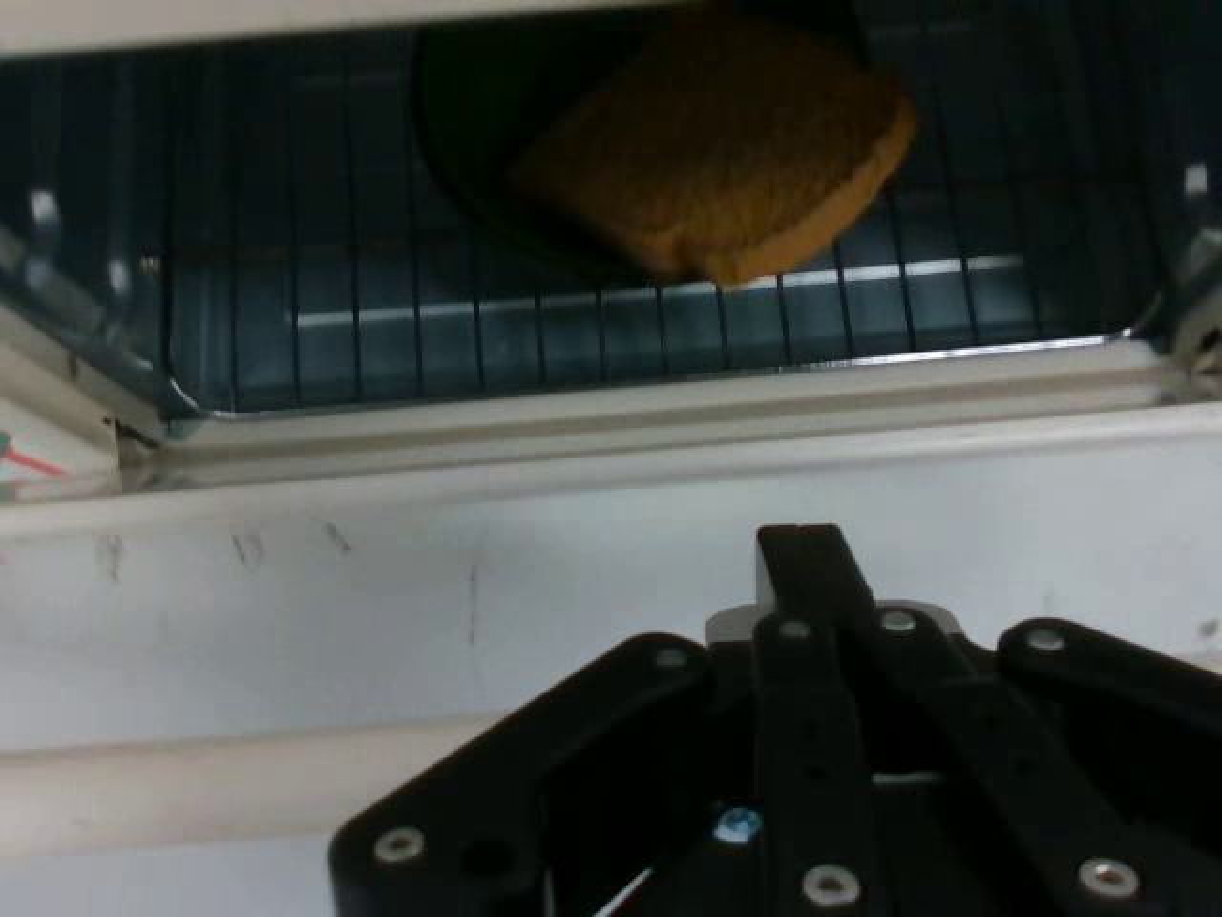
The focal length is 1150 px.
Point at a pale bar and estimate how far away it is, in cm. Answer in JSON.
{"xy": [210, 788], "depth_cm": 45.9}
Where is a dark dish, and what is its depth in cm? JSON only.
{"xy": [478, 115], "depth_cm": 42.9}
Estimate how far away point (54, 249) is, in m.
0.37
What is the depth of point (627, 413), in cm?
45.7
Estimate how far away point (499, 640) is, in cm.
47.5
